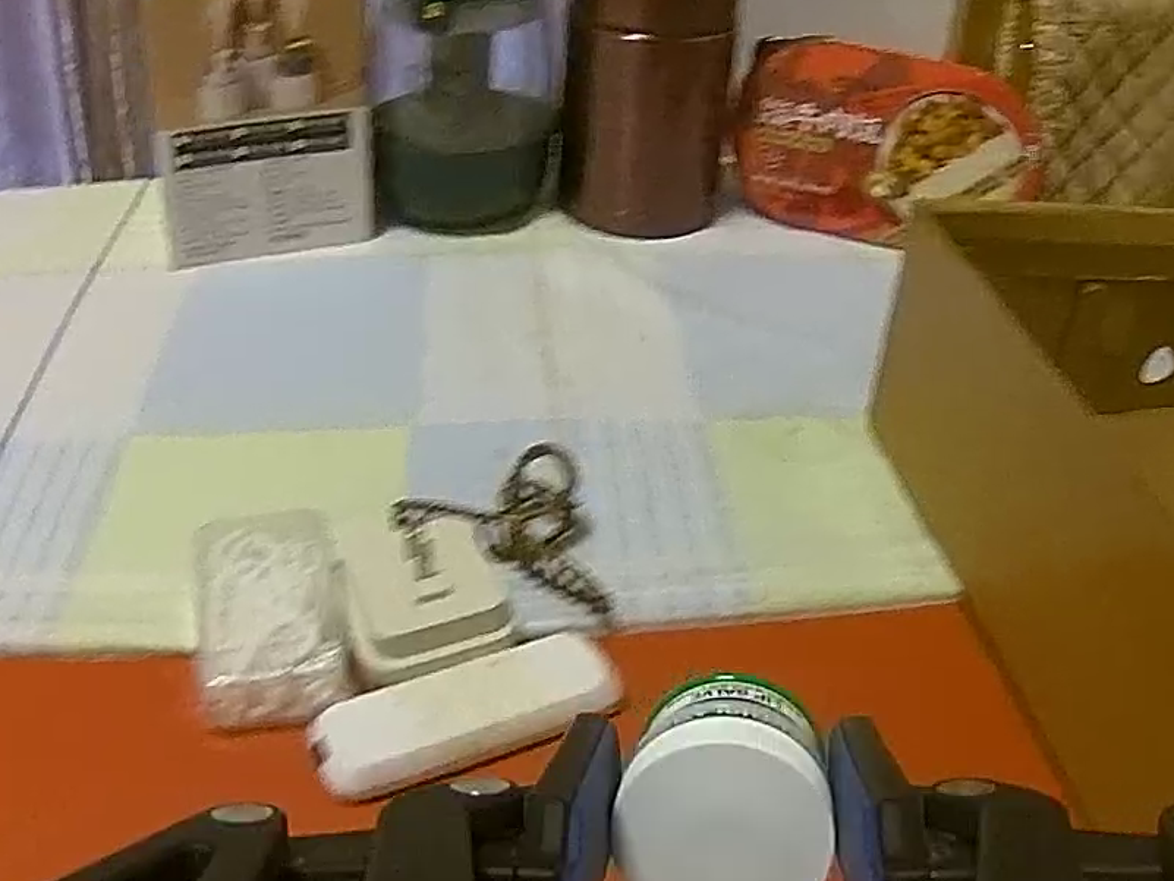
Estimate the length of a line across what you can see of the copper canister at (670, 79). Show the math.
True size ≈ 10.1 cm
Endpoints: (567, 71), (729, 85)
Size in pixels = √((729 - 567)² + (85 - 71)²) = 163 px
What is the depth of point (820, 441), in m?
0.544
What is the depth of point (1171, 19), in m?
0.747
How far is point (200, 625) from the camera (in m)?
0.370
